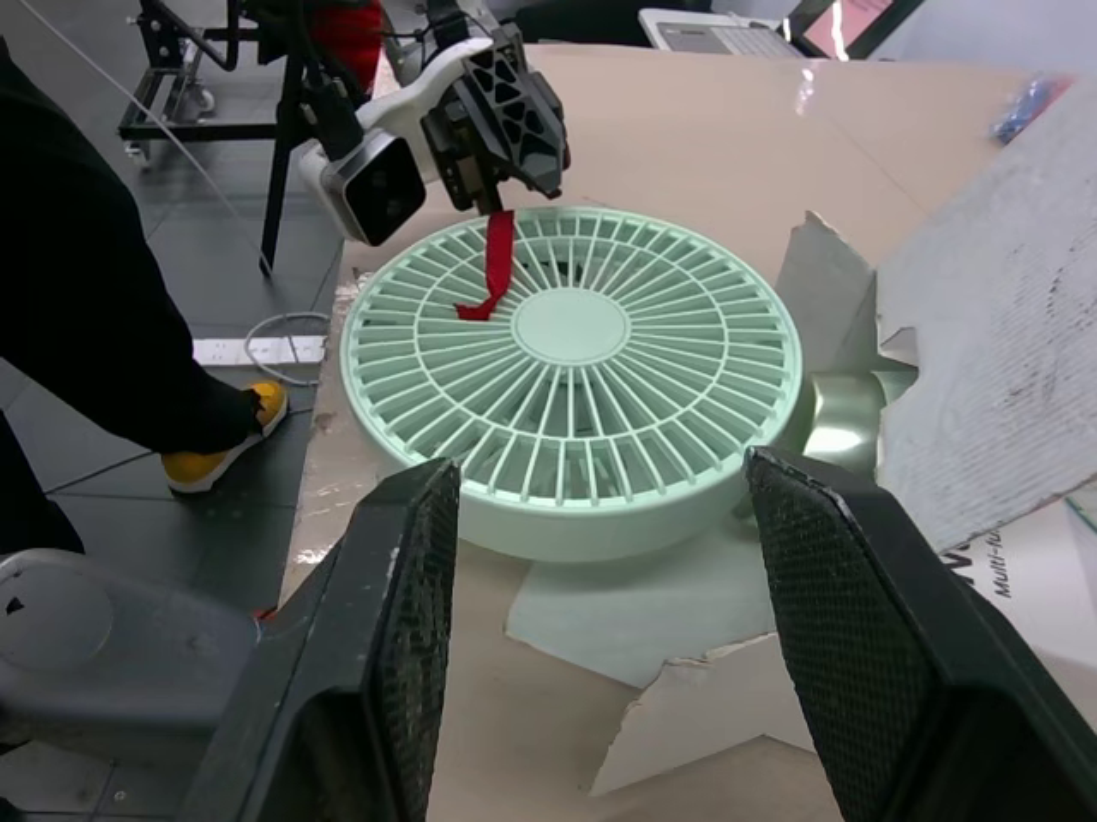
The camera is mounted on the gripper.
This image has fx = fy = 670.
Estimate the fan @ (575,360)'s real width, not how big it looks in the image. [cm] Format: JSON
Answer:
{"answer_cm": 13.3}
